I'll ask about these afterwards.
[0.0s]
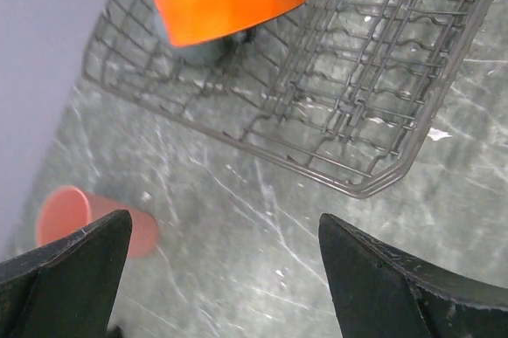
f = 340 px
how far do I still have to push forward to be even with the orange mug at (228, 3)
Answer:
Measured along the approach axis, the fingertips are short of the orange mug at (228, 3) by 9.8 cm.
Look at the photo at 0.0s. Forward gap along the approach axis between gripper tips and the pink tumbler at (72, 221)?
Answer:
The gripper's remaining advance to be level with the pink tumbler at (72, 221) is 14.9 cm.
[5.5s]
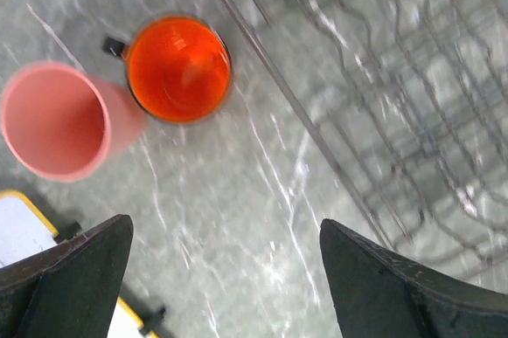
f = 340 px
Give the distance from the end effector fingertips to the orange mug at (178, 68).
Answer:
The orange mug at (178, 68) sits 25.3 cm from the gripper's fingertips.
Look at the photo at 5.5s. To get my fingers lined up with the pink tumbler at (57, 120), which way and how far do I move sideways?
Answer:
Centering the tool tip on the pink tumbler at (57, 120) calls for a sideways translation of 15.1 cm to the left.
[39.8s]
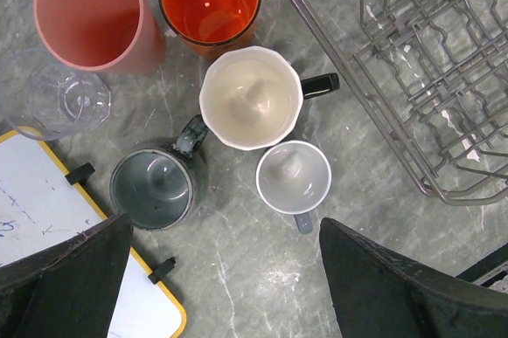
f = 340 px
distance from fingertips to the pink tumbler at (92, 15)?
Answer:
The straight-line distance between the gripper tips and the pink tumbler at (92, 15) is 26.8 cm.
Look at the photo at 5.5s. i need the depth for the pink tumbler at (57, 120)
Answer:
The camera is separated from the pink tumbler at (57, 120) by 29.7 cm.
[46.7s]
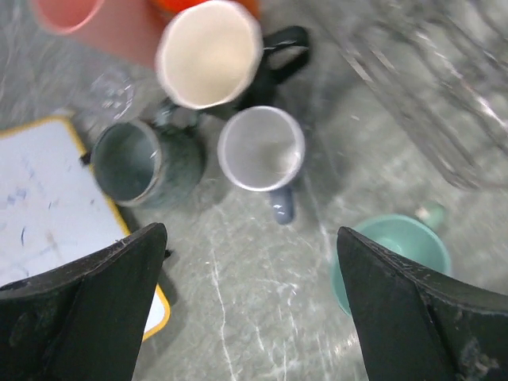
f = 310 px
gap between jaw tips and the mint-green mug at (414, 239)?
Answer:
The straight-line distance between the gripper tips and the mint-green mug at (414, 239) is 21.1 cm.
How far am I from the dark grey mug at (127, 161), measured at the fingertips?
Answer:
The dark grey mug at (127, 161) lies roughly 24.5 cm from the fingertips.
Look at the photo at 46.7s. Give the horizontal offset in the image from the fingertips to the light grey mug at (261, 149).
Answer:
The lateral offset of the light grey mug at (261, 149) from the gripper fingertips is 0.5 cm to the right.
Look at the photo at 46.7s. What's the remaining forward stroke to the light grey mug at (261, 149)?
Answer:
Along the tool axis, the light grey mug at (261, 149) sits beyond the tool tip by 16.8 cm.
